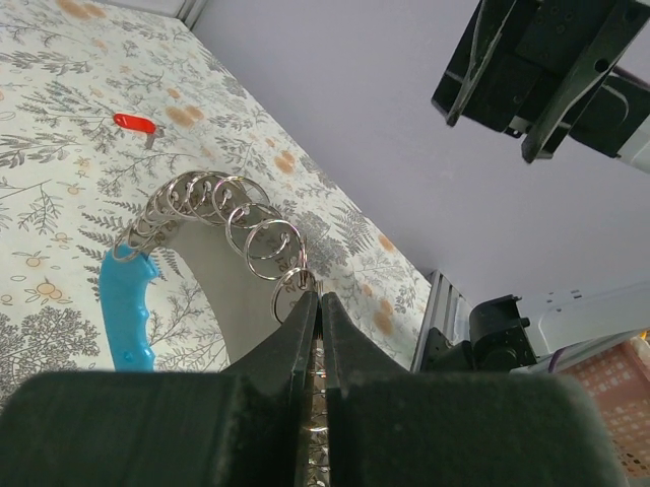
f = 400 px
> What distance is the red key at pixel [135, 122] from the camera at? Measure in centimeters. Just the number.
46.8
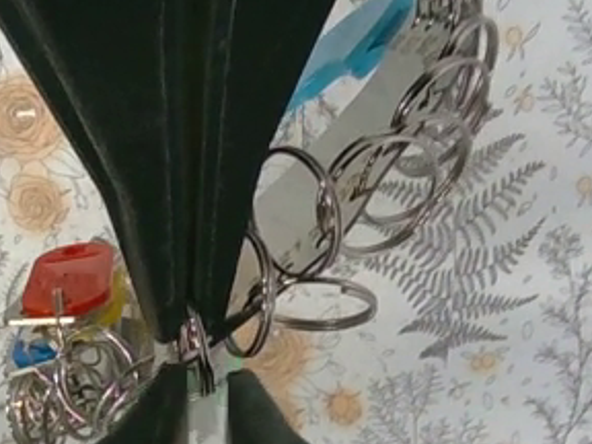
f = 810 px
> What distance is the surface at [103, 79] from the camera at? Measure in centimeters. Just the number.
10.0
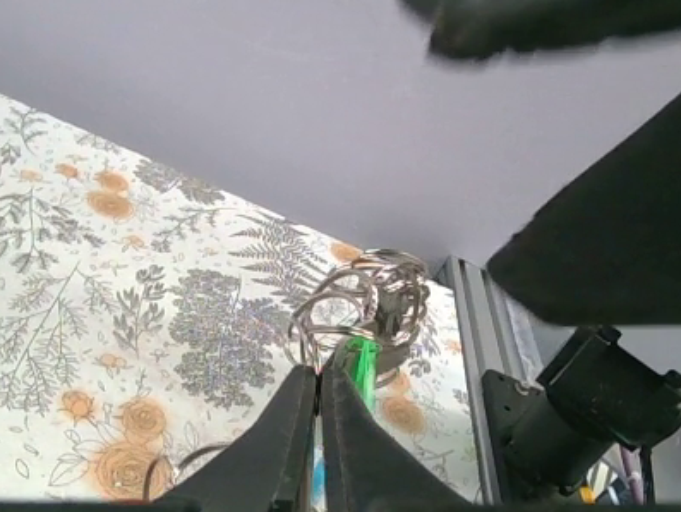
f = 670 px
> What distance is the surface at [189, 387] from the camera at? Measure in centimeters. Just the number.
43.9
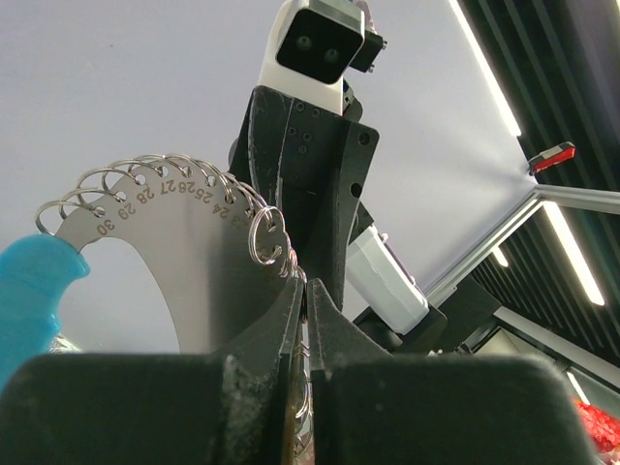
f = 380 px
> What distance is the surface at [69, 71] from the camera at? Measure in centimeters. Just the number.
60.3
